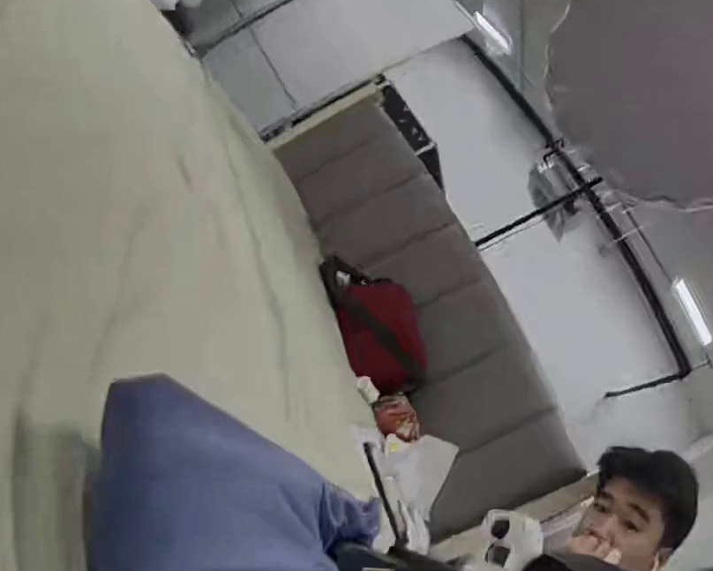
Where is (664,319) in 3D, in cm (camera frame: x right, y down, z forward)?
(414.0, 38.2, 602.0)

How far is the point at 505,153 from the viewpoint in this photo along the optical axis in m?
7.326

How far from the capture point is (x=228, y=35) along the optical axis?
320.7cm

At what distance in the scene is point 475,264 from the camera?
1143 mm

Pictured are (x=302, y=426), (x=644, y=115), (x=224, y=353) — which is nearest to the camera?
(x=224, y=353)

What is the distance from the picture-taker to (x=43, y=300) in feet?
0.608

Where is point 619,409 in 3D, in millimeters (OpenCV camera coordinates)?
(3874, 1661, 6607)

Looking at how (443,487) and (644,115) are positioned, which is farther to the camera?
(644,115)

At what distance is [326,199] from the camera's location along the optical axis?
1.297 meters

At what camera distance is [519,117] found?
7.431 m

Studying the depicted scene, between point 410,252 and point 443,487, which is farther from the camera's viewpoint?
point 410,252

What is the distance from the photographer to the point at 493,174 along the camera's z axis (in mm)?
7273

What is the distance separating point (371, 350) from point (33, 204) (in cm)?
81.0

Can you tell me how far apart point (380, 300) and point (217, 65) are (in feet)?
9.097

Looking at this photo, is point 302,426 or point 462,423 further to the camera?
point 462,423

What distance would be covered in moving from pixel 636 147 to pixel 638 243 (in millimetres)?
5755

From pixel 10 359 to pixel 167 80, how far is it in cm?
59.6

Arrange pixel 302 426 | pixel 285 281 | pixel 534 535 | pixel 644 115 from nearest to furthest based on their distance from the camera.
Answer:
1. pixel 534 535
2. pixel 302 426
3. pixel 285 281
4. pixel 644 115

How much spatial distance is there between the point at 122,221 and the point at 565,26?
66.40 inches

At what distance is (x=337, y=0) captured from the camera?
3.058 m

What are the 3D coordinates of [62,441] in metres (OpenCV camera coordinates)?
(-0.108, 0.059, 0.158)

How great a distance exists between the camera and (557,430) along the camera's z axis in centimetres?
97.5

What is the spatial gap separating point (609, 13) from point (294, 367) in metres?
1.582
